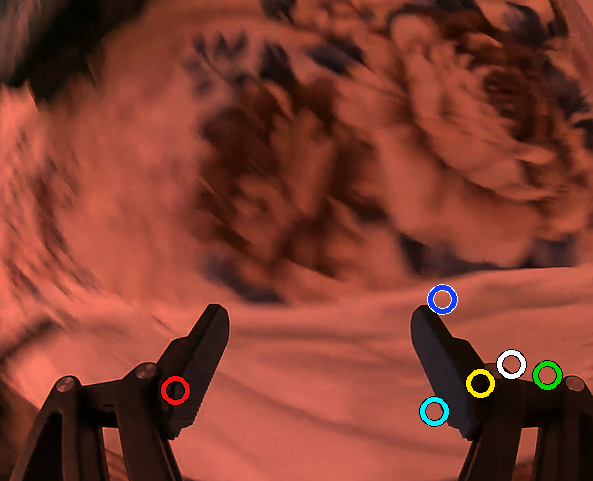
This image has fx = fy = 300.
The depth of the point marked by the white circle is 19.9 centimeters.
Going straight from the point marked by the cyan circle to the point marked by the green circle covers 11.8 centimeters.
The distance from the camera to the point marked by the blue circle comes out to 22.1 centimeters.
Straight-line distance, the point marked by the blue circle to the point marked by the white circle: 9.6 centimeters.
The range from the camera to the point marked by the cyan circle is 22.3 centimeters.
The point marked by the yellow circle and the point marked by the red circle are 7.8 centimeters apart.
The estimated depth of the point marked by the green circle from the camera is 18.7 centimeters.
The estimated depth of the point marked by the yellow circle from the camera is 6.1 centimeters.
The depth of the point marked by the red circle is 6.6 centimeters.
